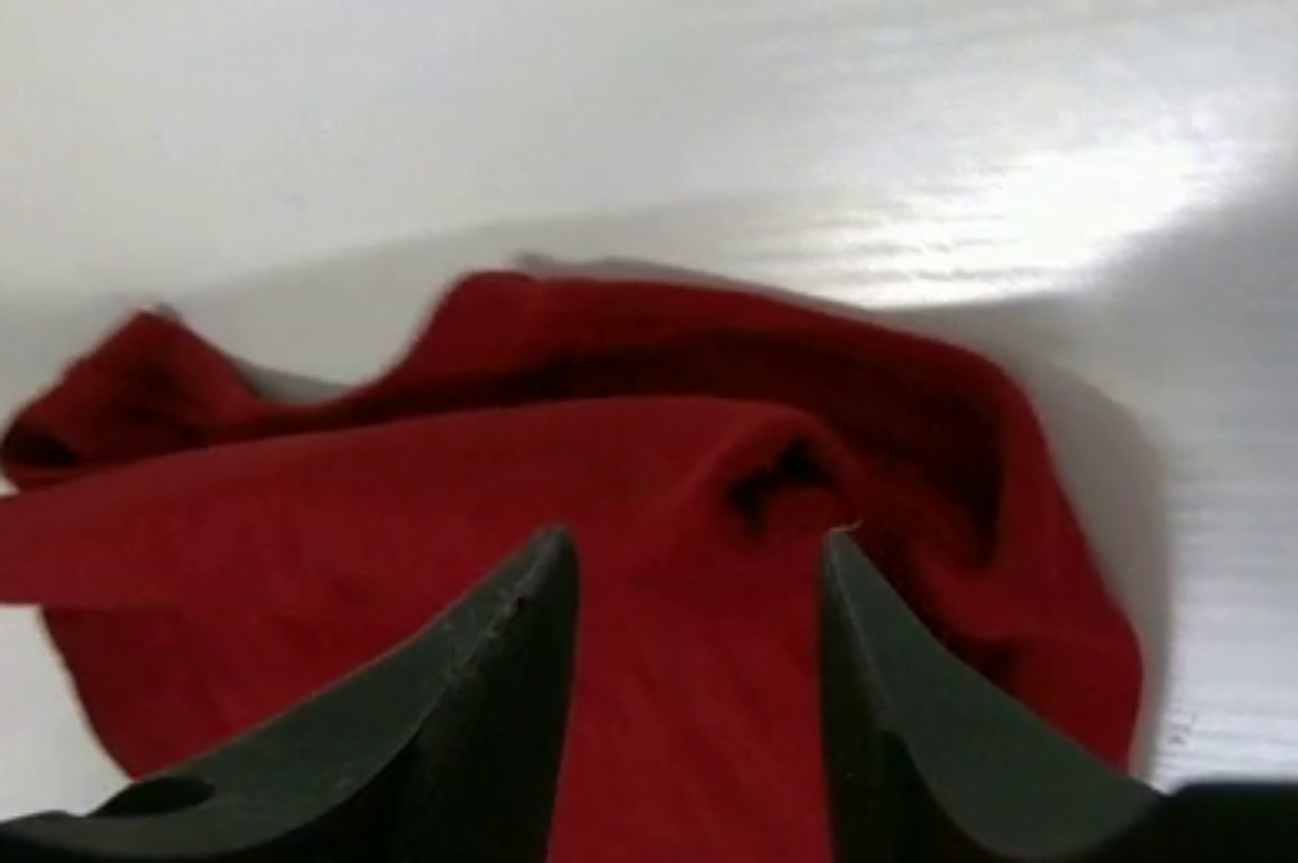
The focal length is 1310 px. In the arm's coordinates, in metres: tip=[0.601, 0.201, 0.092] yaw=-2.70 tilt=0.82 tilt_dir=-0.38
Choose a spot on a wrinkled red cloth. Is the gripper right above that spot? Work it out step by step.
Wrinkled red cloth: pixel (217, 546)
Spot straight below the gripper: (956, 412)
Offset right in the picture ≈ -0.132 m
Offset up in the picture ≈ -0.040 m
Picture right, in the arm's axes = (cos(yaw), sin(yaw)) = (cos(-2.70), sin(-2.70)) = (-0.904, -0.427)
Picture up, in the arm's axes = (-sin(yaw), cos(yaw)) = (0.427, -0.904)
Move = offset right * picture right + offset up * picture up = -0.132 * (-0.904, -0.427) + (-0.040) * (0.427, -0.904) = (0.102, 0.093) m
New position = tip + move = (0.601, 0.201) + (0.102, 0.093) = (0.703, 0.294) m
Distance to move = sqrt(0.102^2 + 0.093^2) = 0.138 m
Lined up (within 0.02 m)? 0.138 >= 0.02, so no
